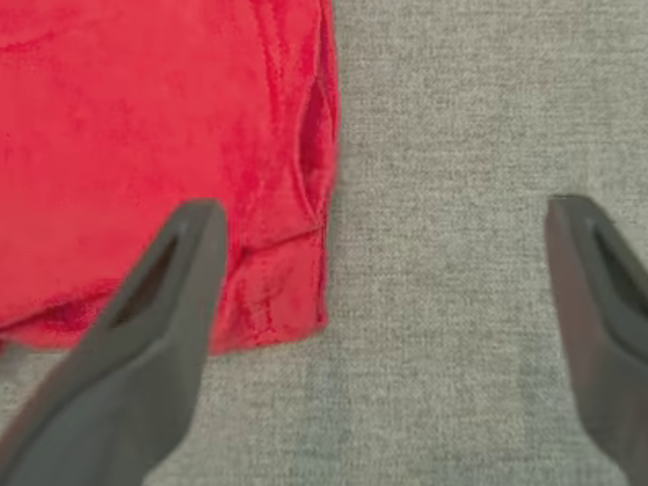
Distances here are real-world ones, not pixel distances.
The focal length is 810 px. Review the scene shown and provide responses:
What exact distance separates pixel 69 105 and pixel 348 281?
0.270 ft

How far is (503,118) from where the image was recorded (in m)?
0.199

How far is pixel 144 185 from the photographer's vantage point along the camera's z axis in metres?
0.196

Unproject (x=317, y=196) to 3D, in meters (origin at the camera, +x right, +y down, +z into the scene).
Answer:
(-0.001, -0.011, 0.188)

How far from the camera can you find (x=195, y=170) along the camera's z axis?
0.196m

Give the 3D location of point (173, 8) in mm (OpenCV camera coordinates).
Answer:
(-39, -60, 204)

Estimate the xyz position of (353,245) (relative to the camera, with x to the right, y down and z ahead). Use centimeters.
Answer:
(0.7, 0.0, 19.7)

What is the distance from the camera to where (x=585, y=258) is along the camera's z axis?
0.094 m

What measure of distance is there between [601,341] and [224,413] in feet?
0.411

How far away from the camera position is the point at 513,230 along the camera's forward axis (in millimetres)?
195

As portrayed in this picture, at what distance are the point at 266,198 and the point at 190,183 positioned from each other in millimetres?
21

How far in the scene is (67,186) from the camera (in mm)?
196

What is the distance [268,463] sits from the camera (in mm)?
193

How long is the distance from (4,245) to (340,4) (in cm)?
10.2

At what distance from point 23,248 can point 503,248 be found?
4.38 inches

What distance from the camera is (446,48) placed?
0.666ft

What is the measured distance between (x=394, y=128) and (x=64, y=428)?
0.456 ft

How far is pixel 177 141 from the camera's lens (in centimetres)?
19.9

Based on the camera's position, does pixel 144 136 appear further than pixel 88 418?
Yes

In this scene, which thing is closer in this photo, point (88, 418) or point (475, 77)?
point (88, 418)
